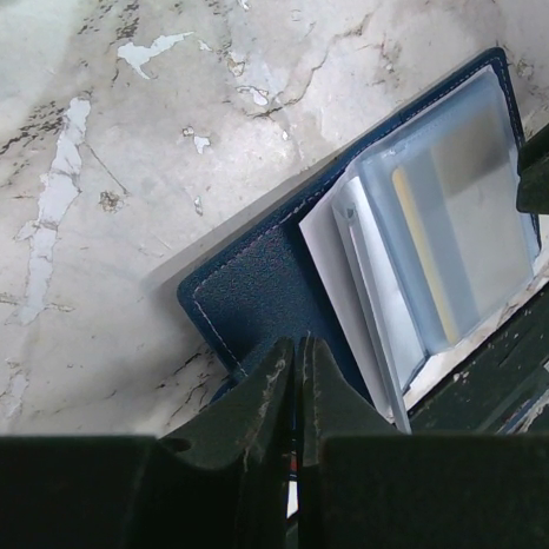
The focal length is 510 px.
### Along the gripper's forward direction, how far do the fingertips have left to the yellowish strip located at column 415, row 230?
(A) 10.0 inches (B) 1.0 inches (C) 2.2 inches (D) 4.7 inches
C

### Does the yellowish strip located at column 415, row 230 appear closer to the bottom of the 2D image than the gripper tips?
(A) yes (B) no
B

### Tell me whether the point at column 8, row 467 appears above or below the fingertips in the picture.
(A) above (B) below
B

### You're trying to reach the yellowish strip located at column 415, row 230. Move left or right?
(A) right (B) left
A

